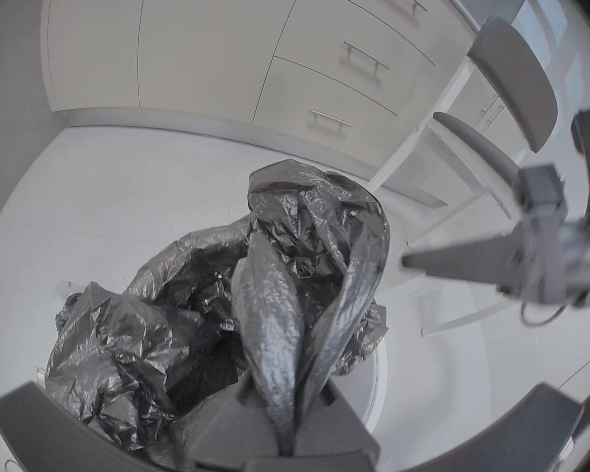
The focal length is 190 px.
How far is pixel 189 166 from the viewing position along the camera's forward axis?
49.0 centimetres

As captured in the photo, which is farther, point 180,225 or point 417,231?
point 417,231

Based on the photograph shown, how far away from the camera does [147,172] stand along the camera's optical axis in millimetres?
420

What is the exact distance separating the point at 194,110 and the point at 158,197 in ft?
0.98

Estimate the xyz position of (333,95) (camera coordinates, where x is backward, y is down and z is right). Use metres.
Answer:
(-0.484, -0.429, 0.121)

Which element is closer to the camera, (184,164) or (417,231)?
(184,164)

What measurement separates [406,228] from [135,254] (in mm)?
994

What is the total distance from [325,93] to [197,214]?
1.661 feet

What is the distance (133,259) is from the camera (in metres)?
0.30

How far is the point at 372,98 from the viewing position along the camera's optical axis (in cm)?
49.3

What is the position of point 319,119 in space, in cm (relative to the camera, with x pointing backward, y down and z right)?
(-55.2, -38.2, 8.5)

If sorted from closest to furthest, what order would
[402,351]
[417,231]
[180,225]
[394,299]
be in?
[394,299] → [180,225] → [402,351] → [417,231]

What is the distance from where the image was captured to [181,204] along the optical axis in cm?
41.9

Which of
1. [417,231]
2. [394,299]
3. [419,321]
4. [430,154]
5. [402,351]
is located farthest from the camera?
[417,231]

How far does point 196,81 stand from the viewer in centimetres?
38.9

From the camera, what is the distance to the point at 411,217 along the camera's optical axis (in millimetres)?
884

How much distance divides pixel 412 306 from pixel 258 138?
2.665 feet

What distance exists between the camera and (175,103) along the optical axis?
1.394 ft

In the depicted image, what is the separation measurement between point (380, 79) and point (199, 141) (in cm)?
62.5

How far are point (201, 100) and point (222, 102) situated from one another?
2.56 inches

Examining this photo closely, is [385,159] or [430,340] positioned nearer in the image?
[430,340]

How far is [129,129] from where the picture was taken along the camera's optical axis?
46.8cm

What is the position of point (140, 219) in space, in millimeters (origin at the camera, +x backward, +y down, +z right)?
(-352, -41, -362)
